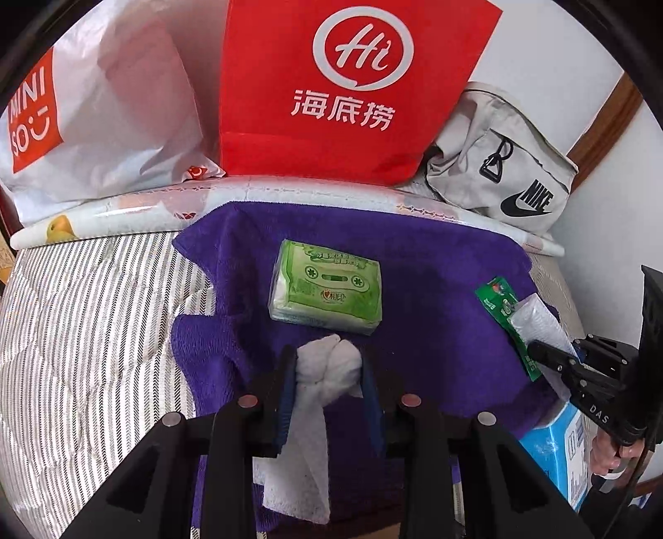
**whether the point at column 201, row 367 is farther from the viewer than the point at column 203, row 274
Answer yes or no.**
no

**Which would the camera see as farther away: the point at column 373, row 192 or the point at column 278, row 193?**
the point at column 373, row 192

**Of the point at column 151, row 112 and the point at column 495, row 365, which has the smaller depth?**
the point at column 151, row 112

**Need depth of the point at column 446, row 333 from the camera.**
20.3 cm

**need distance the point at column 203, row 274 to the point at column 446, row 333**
20.6 cm

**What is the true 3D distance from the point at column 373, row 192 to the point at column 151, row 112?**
20.7 cm

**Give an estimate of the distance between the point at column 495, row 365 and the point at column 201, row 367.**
24.5 cm

